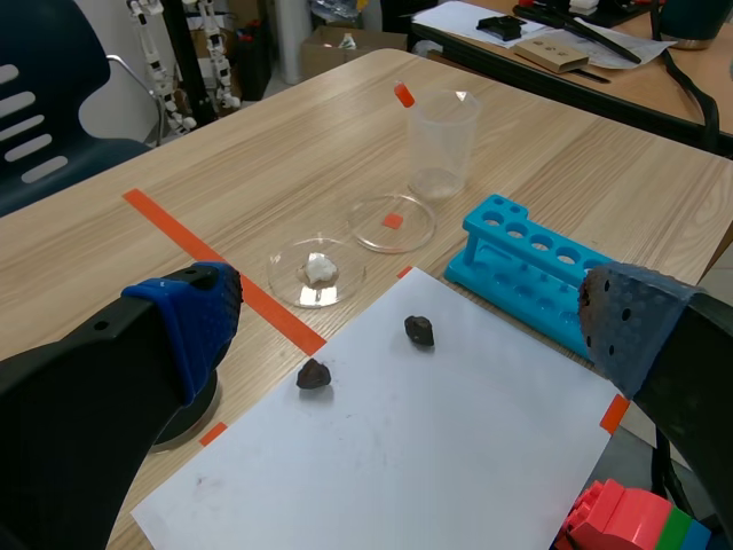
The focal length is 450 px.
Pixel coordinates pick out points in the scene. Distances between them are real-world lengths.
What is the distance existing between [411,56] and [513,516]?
29.41 inches

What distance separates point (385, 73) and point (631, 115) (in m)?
0.398

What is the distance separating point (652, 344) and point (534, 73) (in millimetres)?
827

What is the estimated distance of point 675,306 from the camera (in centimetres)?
8.2

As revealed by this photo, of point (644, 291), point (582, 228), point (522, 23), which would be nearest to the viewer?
point (644, 291)

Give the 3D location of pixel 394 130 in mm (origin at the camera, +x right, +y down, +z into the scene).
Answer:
(33, -208, 612)

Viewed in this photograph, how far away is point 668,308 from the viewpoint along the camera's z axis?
0.084 meters

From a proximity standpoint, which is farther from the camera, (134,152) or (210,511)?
(134,152)

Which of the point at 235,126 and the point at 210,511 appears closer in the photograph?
the point at 210,511

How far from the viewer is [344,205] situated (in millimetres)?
500

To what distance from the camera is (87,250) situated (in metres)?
0.451

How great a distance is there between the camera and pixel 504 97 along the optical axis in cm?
67.8

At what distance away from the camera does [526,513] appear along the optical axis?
0.285 metres

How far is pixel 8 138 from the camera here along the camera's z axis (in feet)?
3.176

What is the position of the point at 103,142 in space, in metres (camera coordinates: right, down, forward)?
(-0.672, -0.354, 1.123)

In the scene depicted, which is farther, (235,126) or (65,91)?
(65,91)

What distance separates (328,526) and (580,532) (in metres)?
0.151

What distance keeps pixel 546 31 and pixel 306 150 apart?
2.130ft

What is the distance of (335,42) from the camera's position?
7.721ft

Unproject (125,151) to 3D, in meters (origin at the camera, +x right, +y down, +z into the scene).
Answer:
(-0.607, -0.326, 1.107)

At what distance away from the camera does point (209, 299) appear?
102mm

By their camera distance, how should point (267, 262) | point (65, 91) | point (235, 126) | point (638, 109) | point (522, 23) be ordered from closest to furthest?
point (267, 262) → point (235, 126) → point (638, 109) → point (522, 23) → point (65, 91)

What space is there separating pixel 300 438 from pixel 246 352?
9.0 centimetres
